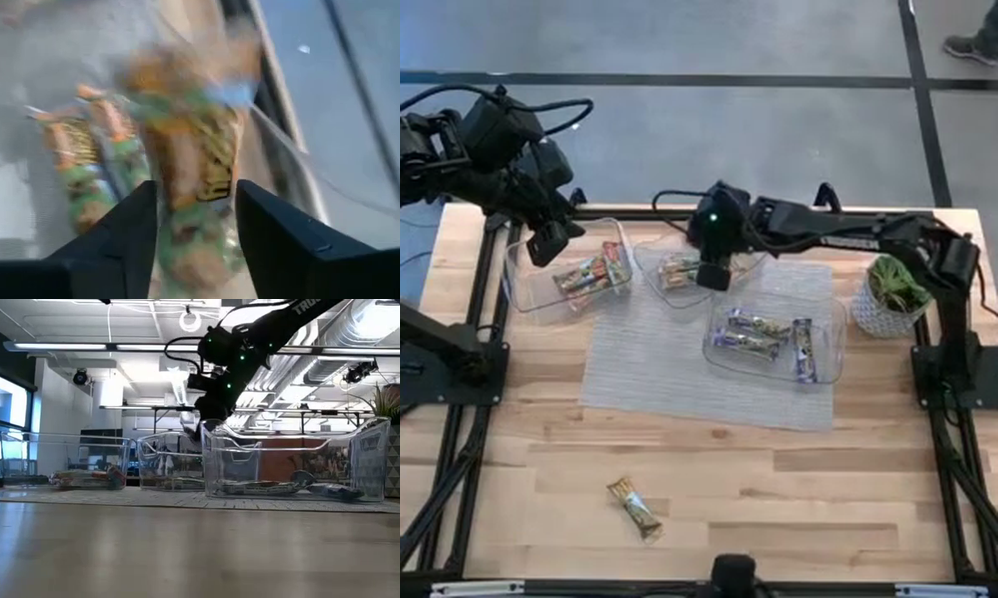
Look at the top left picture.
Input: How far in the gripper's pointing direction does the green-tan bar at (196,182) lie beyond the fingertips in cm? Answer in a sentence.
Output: Looking down the gripper's axis, the fingertips are behind the green-tan bar at (196,182) by 1.6 cm.
